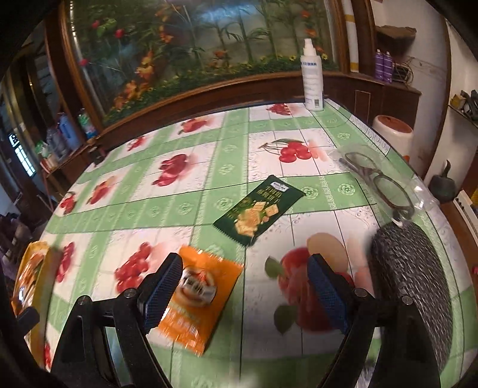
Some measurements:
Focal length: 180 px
**Question:** I'm curious how long the green packet at [257, 210] is.
1) 120 millimetres
2) 84 millimetres
**Answer:** 2) 84 millimetres

**Question:** Compare the green packet at [257, 210] with the yellow biscuit packet at [209, 276]: which one is closer to the camera?
1) the green packet
2) the yellow biscuit packet
**Answer:** 2) the yellow biscuit packet

**Question:** Tell me the distance from the viewpoint to the white spray bottle at [311, 62].
1) 533 millimetres
2) 1062 millimetres
3) 268 millimetres
**Answer:** 3) 268 millimetres

